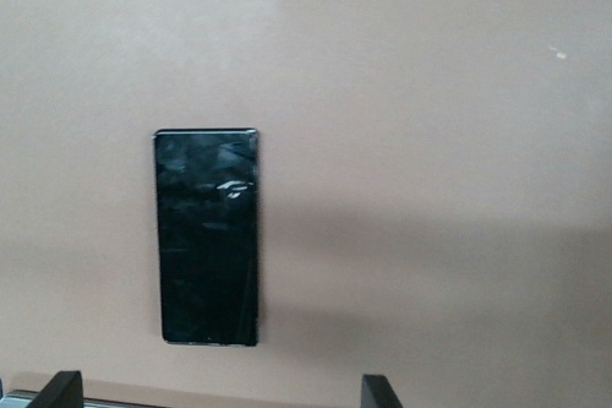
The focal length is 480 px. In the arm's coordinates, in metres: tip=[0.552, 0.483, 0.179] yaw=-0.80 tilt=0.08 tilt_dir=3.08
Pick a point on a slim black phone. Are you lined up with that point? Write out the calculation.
Slim black phone: pixel (207, 168)
Going straight down, the gripper lands at: (254, 254)
Offset right in the image: about -0.032 m
Offset up in the image: about 0.062 m
Image right, in the arm's axes = (cos(yaw), sin(yaw)) = (cos(-0.80), sin(-0.80)) = (0.697, -0.717)
Image up, in the arm's axes = (-sin(yaw), cos(yaw)) = (0.717, 0.697)
Move = offset right * image right + offset up * image up = -0.032 * (0.697, -0.717) + 0.062 * (0.717, 0.697) = (0.022, 0.066) m
New position = tip + move = (0.552, 0.483) + (0.022, 0.066) = (0.574, 0.549) m
Length of the move = sqrt(0.022^2 + 0.066^2) = 0.070 m
Lined up (within 0.02 m)? 0.070 >= 0.02, so no
